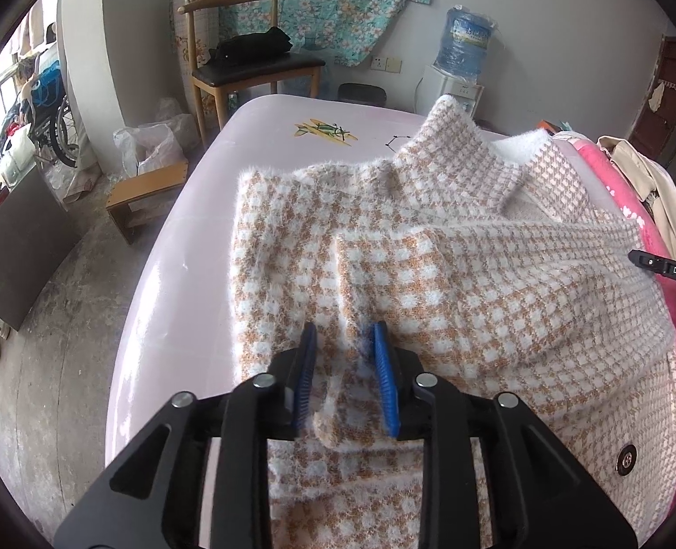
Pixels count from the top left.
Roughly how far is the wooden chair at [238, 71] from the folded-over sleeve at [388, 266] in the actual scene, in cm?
84.7 cm
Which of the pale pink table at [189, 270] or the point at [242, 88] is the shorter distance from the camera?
the pale pink table at [189, 270]
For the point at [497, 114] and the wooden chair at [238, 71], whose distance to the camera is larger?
the point at [497, 114]
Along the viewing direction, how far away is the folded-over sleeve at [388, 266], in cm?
13.8 cm
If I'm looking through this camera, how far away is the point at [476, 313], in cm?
12.8 cm
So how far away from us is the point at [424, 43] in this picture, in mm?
1027 mm
